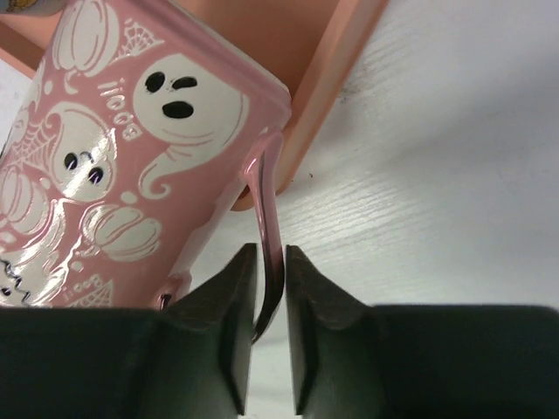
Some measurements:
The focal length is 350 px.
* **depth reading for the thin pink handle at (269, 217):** 12.7 cm
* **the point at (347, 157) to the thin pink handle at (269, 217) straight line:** 8.3 cm
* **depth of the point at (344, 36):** 14.0 cm
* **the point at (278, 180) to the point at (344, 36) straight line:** 8.0 cm
